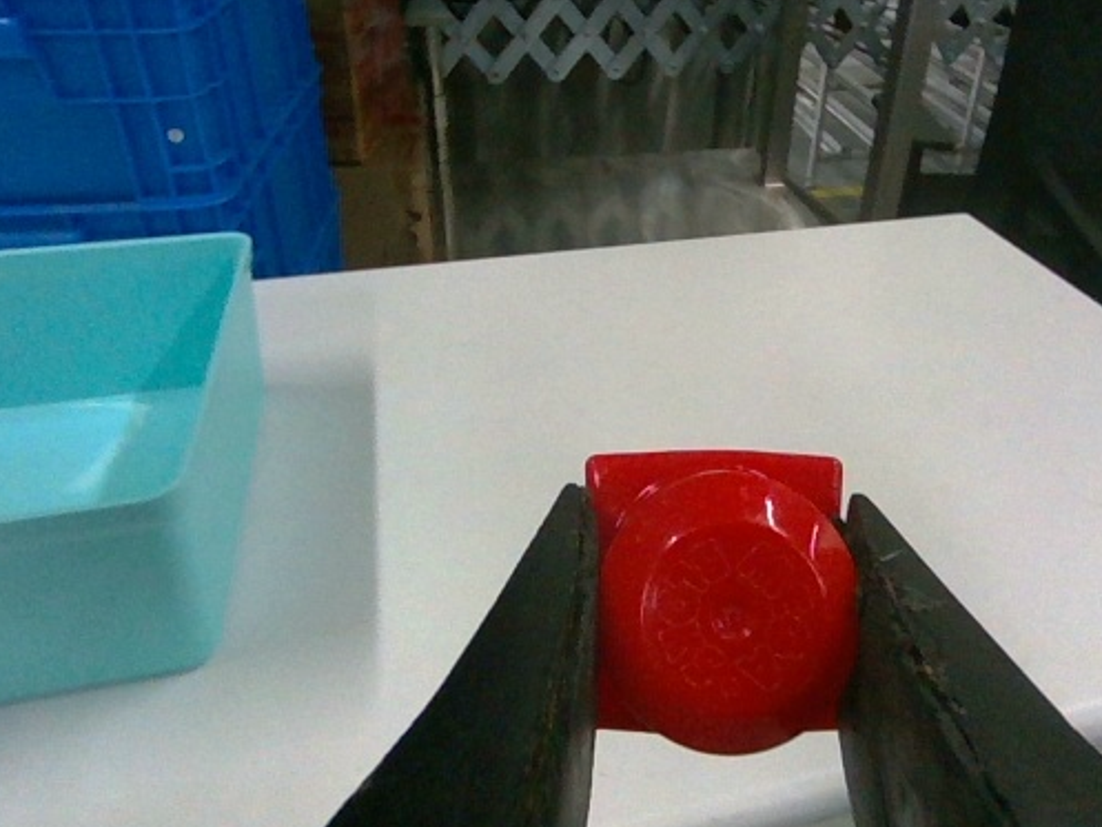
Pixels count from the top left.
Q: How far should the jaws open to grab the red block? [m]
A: 0.025
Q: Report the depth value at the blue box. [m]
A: 0.505
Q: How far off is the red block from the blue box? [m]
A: 0.536
